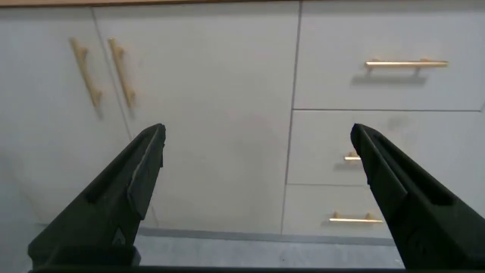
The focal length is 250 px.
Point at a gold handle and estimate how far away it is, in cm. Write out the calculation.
Position in the image: (79, 50)
Edge pixels: (77, 40), (98, 104)
Apparent size = √((98 − 77)² + (104 − 40)²) = 67 px
Real size ≈ 13.8 cm
Distance from the camera = focal length × real size / apparent size = 250 × 13.8 / 67 = 51.5 cm
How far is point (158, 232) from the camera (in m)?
0.89
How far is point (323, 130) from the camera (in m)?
0.56
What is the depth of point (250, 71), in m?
0.50
